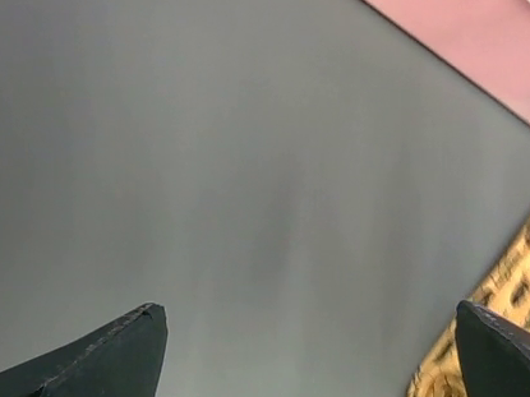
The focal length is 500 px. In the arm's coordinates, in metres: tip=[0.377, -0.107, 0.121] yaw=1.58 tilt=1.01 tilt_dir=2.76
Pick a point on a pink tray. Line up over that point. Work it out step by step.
Pink tray: at (510, 13)
Going straight down, the gripper lands at: (198, 296)
Offset right in the picture ≈ 0.131 m
Offset up in the picture ≈ 0.139 m
Picture right, in the arm's axes = (cos(yaw), sin(yaw)) = (cos(1.58), sin(1.58)) = (-0.009, 1.000)
Picture up, in the arm's axes = (-sin(yaw), cos(yaw)) = (-1.000, -0.009)
Move = offset right × picture right + offset up × picture up = 0.131 × (-0.009, 1.000) + 0.139 × (-1.000, -0.009) = (-0.140, 0.130) m
Goal = tip + move = (0.377, -0.107) + (-0.140, 0.130) = (0.237, 0.023) m
Length of the move = √((-0.140)² + 0.130²) = 0.191 m
Lined up to begin with (within 0.02 m)? 0.191 ≥ 0.02, so no
